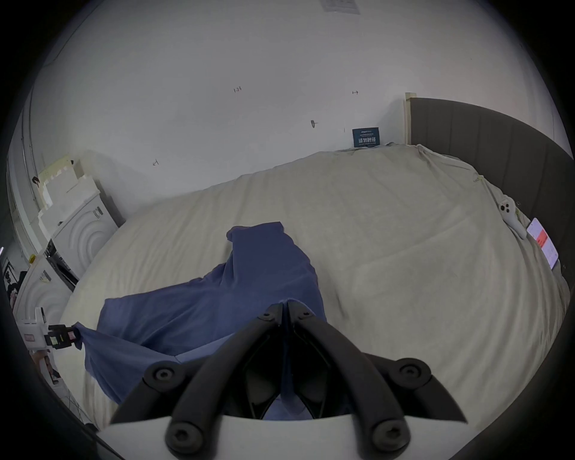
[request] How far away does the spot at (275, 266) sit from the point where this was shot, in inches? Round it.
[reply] It's about 11 inches away.
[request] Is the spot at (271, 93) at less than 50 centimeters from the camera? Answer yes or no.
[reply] no
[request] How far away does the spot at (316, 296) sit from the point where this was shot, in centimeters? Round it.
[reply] About 24 centimeters from the camera.
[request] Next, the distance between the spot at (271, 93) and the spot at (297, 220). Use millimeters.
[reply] My estimate is 735 millimeters.
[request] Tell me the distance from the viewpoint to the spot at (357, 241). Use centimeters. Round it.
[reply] Its depth is about 32 centimeters.
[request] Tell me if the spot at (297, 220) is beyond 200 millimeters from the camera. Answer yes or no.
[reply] yes
